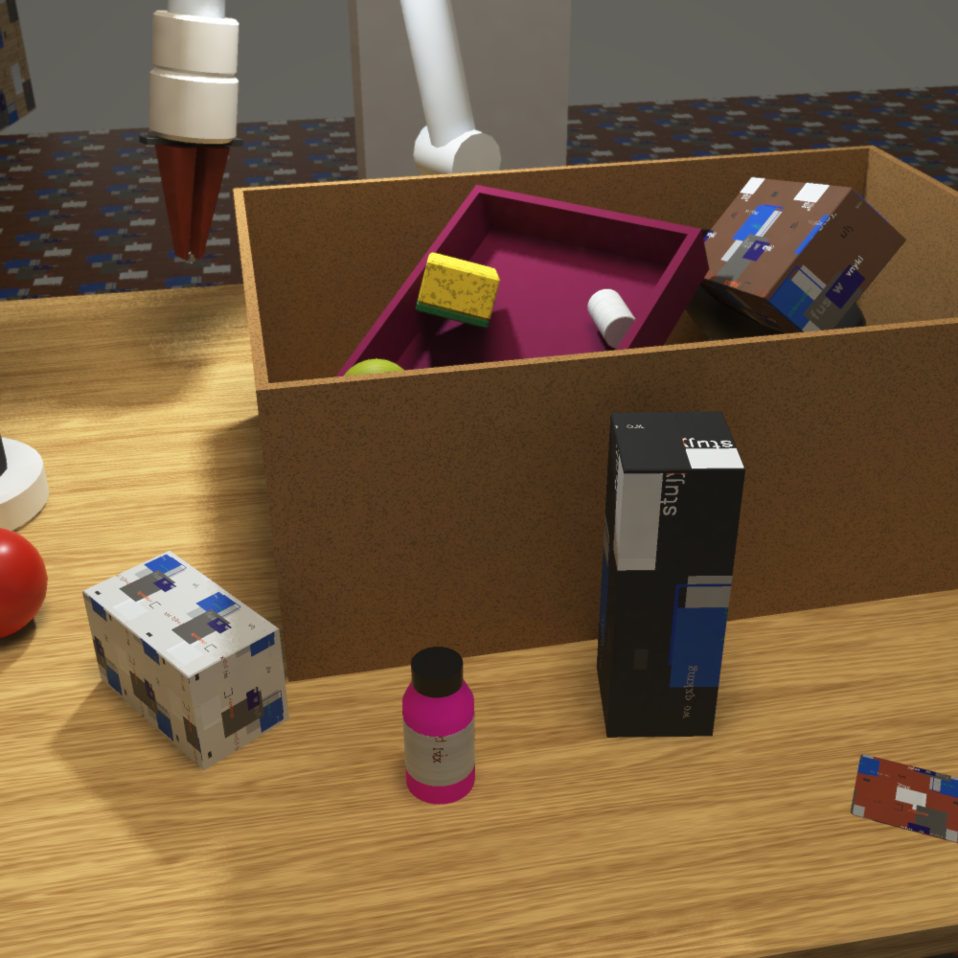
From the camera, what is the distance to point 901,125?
5.089 meters

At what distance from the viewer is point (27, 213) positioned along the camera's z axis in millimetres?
4153

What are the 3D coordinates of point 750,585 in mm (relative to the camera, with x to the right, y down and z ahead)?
(193, 76, 854)

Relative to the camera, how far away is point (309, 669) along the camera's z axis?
81.0 centimetres

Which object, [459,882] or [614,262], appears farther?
[614,262]

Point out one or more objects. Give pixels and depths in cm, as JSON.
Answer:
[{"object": "bottle", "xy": [439, 728], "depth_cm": 68.5}]

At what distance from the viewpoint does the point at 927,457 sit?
82.9 centimetres

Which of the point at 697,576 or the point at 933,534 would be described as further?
the point at 933,534

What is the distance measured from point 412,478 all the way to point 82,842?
0.943 feet

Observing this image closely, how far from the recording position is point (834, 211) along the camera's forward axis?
0.844 metres

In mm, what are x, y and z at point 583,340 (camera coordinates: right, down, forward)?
(82, -109, 942)

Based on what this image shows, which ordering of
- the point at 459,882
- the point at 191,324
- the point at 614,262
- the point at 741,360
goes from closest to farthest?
the point at 459,882 < the point at 741,360 < the point at 614,262 < the point at 191,324

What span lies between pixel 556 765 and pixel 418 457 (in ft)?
0.687

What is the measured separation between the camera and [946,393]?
80.5 cm

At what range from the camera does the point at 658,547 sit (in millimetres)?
689

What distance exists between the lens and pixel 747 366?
0.762 metres

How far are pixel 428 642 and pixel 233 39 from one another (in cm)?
57.2

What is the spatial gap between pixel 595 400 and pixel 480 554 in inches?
5.06
